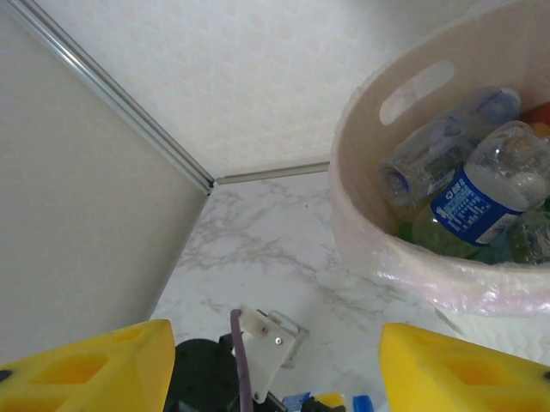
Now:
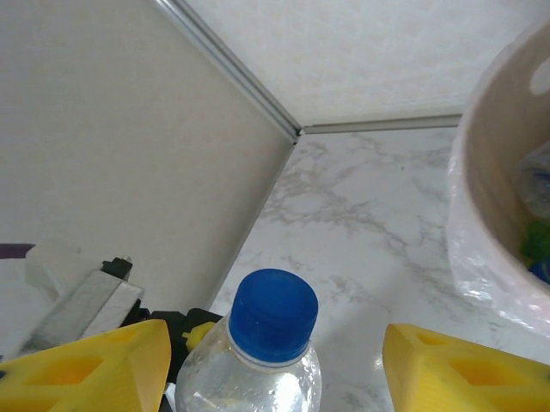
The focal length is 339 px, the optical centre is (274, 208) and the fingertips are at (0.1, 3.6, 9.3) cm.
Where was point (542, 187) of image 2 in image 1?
[394, 182]
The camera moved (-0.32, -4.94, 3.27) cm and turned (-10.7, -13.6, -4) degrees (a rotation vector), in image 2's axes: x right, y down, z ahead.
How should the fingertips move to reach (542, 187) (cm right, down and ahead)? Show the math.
Match in image 1: (394, 182)
Lens distortion: small
Without the rotation = (394, 182) rotated by (10.7, 13.6, 4) degrees = (505, 122)
Shift in y = 122 - 187 = -65 px
Pixels from centre = 122 - 208 = -86 px
Depth = (focal length × move down - pixels from centre × move ahead) / shift = (339 × (-4.94) - (-86) × 3.27) / (-65) = (-1674.66 - (-281.22)) / (-65) = -1393.44 / (-65) = 21.4 cm
Right of the camera ≈ 17.1 cm
Down from the camera ≈ -1.4 cm
Offset = (right, down, depth) - fingertips = (17.1, -1.4, 21.4) - (0.1, 3.6, 9.3) = (17.0, -5.0, 12.1) cm
Between the fingers? no
